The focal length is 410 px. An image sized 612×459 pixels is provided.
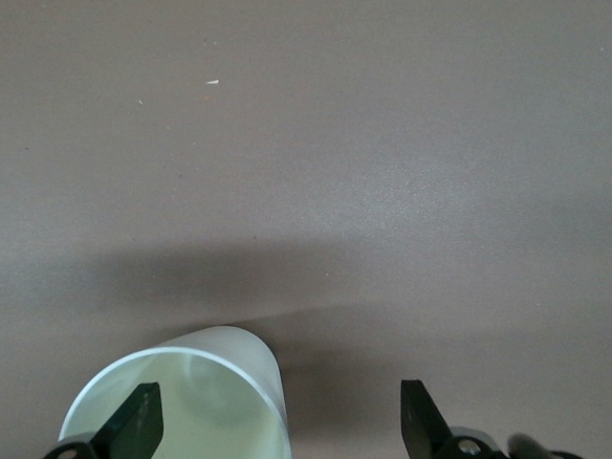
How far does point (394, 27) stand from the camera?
0.692ft

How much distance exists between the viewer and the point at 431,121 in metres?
0.21

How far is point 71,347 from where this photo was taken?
8.22 inches

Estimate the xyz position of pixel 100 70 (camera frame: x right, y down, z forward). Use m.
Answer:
(-0.108, -0.083, 0.213)

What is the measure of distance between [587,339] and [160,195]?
0.759ft

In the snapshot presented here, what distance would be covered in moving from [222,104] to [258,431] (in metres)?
0.17

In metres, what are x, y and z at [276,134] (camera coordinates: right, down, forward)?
(-0.015, -0.049, 0.210)

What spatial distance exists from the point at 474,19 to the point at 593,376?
194 mm

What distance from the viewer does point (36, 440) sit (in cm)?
20.7

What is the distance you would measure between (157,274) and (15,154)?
9.9 cm

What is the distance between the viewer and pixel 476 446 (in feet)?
0.33

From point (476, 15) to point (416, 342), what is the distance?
0.17m

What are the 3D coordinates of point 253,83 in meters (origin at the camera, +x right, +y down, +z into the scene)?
(-0.027, -0.076, 0.211)

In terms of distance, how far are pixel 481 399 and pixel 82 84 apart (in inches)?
10.40

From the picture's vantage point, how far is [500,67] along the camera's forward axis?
209 millimetres

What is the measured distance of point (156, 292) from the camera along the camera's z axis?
0.21 meters

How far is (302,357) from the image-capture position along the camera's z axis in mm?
207

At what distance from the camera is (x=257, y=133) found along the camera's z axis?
211 mm
